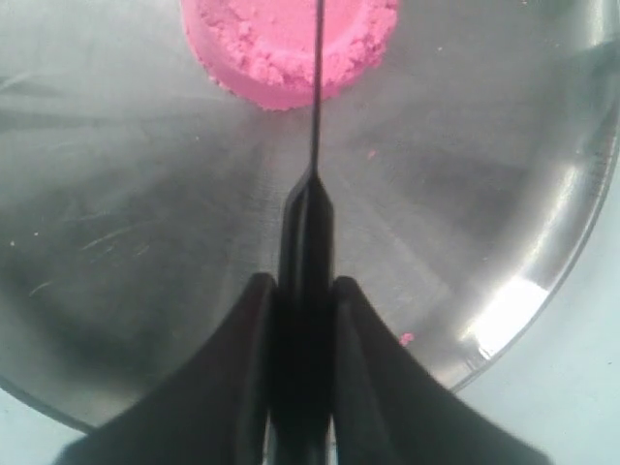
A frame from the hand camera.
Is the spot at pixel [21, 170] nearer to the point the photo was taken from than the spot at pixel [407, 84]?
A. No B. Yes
B
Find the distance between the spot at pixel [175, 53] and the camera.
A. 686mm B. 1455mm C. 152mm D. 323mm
C
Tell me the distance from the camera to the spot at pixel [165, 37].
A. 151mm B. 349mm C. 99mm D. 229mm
A
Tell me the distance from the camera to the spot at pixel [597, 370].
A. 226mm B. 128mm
A
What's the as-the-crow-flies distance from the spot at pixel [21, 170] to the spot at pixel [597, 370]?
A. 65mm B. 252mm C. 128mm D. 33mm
B
